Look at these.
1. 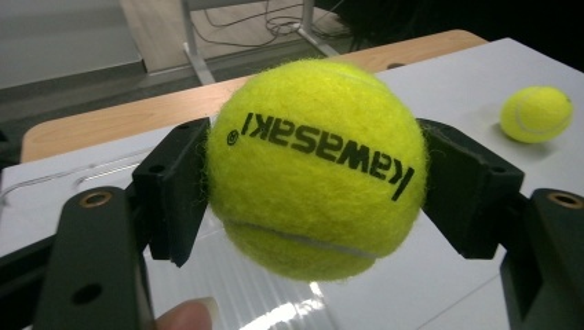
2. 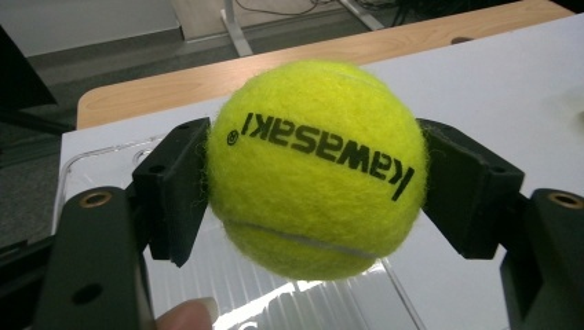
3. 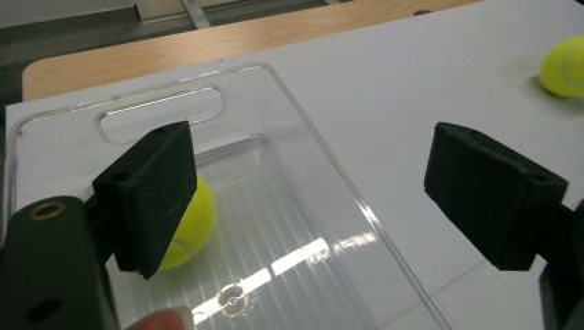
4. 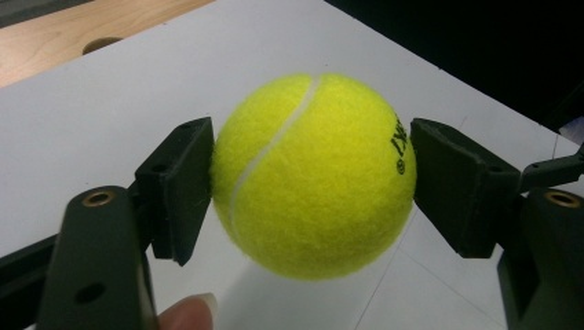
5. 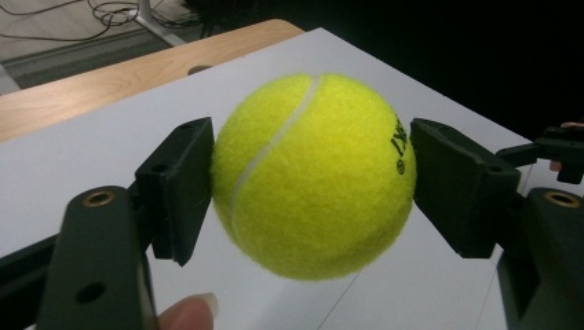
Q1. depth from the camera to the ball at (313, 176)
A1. around 8 cm

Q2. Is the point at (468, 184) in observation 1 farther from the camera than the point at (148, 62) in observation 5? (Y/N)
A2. N

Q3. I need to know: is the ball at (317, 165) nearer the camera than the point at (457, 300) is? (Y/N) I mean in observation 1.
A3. Y

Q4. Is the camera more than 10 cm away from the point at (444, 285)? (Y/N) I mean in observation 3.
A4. Y

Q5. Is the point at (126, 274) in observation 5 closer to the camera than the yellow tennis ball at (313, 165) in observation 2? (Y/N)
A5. Y

